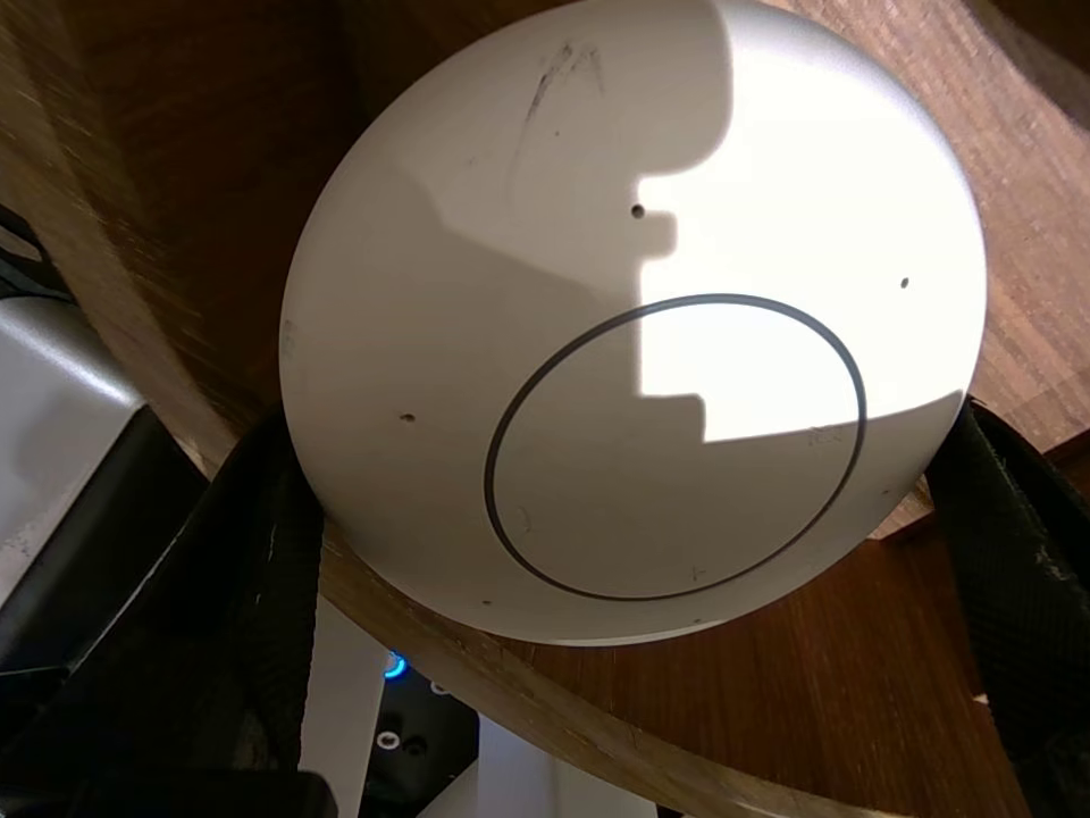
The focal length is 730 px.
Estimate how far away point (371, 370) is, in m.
0.078
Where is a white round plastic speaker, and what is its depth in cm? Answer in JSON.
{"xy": [631, 310], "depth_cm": 7.4}
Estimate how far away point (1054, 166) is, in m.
0.193
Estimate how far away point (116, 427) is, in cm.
22.8
